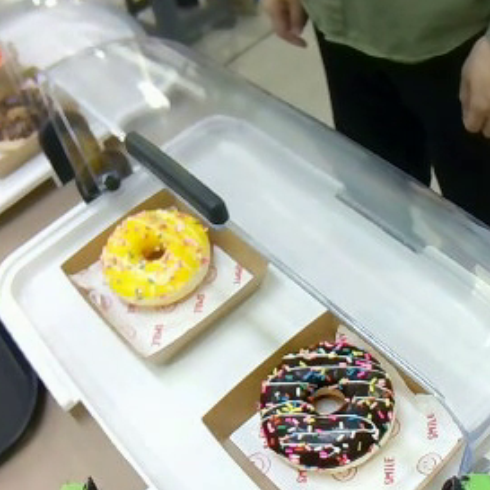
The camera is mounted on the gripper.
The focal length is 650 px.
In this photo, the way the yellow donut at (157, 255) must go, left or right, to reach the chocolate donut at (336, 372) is right.
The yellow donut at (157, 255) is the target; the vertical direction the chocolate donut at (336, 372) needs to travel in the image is up.
